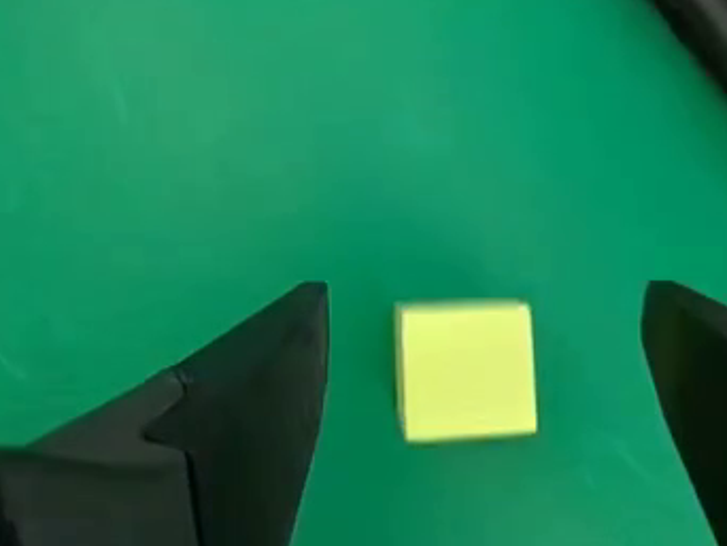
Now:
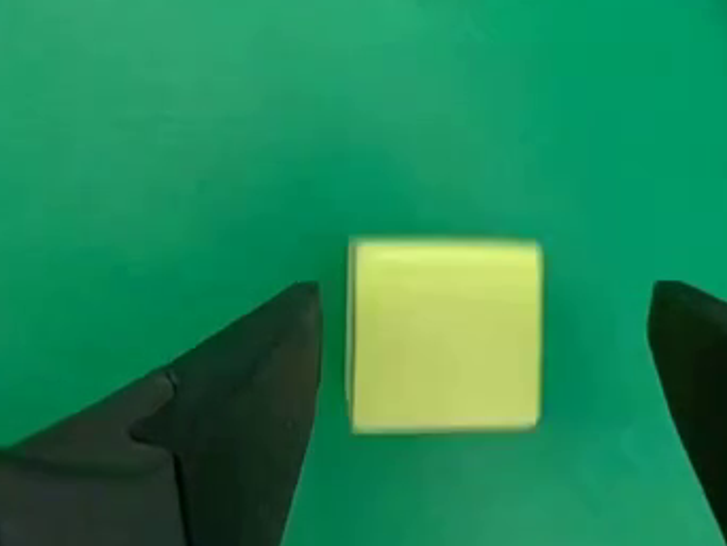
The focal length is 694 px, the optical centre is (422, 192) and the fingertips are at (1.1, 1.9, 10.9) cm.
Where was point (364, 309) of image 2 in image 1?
[408, 350]
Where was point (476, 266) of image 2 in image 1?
[485, 317]
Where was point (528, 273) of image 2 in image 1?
[522, 320]
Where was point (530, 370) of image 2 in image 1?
[528, 389]
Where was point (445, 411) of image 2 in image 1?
[469, 423]
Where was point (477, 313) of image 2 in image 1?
[486, 350]
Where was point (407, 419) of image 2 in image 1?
[442, 430]
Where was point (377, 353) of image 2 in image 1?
[419, 382]
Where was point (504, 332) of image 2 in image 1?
[507, 362]
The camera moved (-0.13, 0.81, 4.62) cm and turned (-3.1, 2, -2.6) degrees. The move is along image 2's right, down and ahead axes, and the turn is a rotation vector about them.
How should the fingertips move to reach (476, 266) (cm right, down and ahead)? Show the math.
Match in image 1: (485, 317)
Lens distortion: small
With the camera's turn undone = (485, 317) rotated by (3.1, -2, 2.6) degrees = (455, 280)
Shift in x = 455 − 476 = -21 px
Pixels from centre = 455 − 422 = 33 px
Depth = (focal length × move right − pixels from centre × move ahead) / shift = (694 × (-0.13) − 33 × 4.62) / (-21) = (-90.22 − 152.46) / (-21) = -242.68 / (-21) = 11.6 cm
Right of the camera = (x − centre x) × depth / focal length = (476 − 422) × 11.6 / 694 = 0.9 cm
Down from the camera = (y − centre y) × depth / focal length = (266 − 192) × 11.6 / 694 = 1.2 cm
From the fingertips = (right, down, depth) − fingertips = (0.9, 1.2, 11.6) − (1.1, 1.9, 10.9) = (-0.2, -0.7, 0.7) cm
Between the fingers? maybe
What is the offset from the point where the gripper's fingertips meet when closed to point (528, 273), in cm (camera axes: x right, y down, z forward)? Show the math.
Match in image 1: (522, 320)
Lens distortion: small
With the camera's turn undone = (522, 320) rotated by (3.1, -2, 2.6) degrees = (492, 285)
Shift in x = 492 − 528 = -36 px
Pixels from centre = 492 − 422 = 70 px
Depth = (focal length × move right − pixels from centre × move ahead) / shift = (694 × (-0.13) − 70 × 4.62) / (-36) = (-90.22 − 323.4) / (-36) = -413.62 / (-36) = 11.5 cm
Right of the camera = (x − centre x) × depth / focal length = (528 − 422) × 11.5 / 694 = 1.8 cm
Down from the camera = (y − centre y) × depth / focal length = (273 − 192) × 11.5 / 694 = 1.3 cm
From the fingertips = (right, down, depth) − fingertips = (1.8, 1.3, 11.5) − (1.1, 1.9, 10.9) = (0.7, -0.6, 0.6) cm
Between the fingers? maybe
